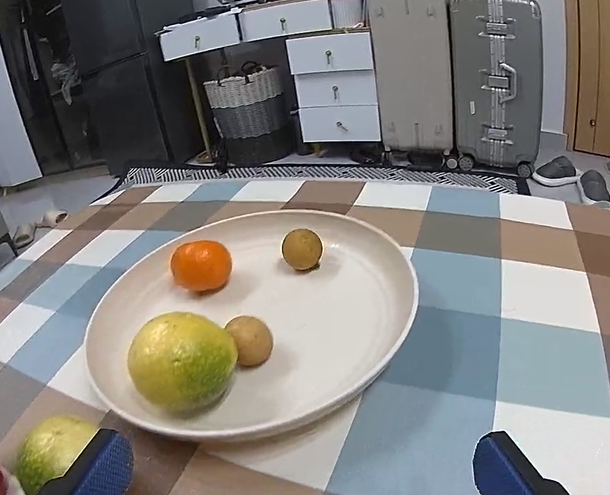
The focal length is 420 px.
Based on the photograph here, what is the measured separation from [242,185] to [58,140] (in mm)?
2750

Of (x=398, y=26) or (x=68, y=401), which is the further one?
(x=398, y=26)

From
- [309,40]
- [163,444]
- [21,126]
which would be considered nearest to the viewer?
[163,444]

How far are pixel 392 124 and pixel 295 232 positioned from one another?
63.31 inches

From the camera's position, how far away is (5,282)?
382 mm

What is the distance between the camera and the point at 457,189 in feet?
1.282

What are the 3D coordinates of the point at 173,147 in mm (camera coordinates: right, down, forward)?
(-701, -563, 2141)

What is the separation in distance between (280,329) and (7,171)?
3.675m

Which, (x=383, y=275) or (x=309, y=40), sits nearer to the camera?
(x=383, y=275)

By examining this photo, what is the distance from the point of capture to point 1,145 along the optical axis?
269.0cm

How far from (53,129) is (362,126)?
7.082 feet

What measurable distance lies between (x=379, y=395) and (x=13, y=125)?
344.5 centimetres

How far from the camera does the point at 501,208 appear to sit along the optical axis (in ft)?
1.151

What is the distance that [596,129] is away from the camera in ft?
5.931

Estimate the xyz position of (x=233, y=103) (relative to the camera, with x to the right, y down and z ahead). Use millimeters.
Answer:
(-337, -704, 1903)

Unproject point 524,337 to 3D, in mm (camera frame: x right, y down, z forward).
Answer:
(128, 48, 213)

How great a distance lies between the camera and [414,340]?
0.225 metres

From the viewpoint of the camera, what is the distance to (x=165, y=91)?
2003mm

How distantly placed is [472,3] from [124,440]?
1.710m

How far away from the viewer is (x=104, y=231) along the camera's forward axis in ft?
1.443

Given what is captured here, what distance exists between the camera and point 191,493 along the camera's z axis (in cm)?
15.8

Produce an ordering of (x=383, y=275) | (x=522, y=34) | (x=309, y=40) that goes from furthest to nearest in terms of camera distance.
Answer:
(x=309, y=40) → (x=522, y=34) → (x=383, y=275)

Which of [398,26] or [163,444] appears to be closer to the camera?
[163,444]
